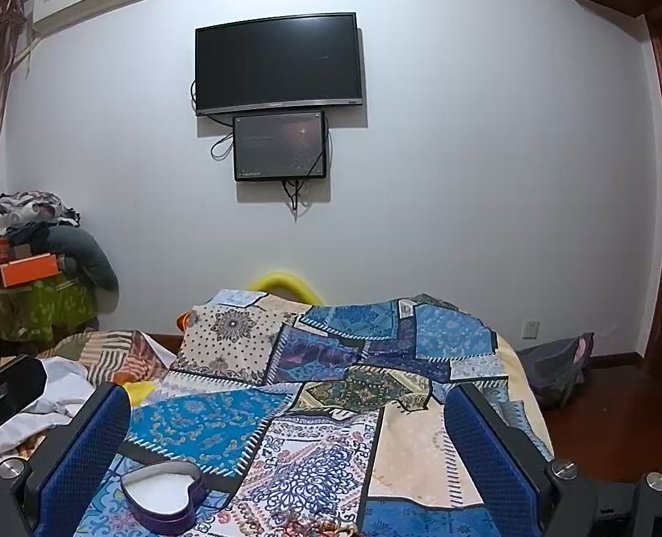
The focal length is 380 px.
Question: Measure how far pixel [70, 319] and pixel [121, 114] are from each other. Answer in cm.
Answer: Around 106.8 centimeters.

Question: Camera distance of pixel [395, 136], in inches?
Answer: Pixel [395, 136] sits about 63.1 inches away.

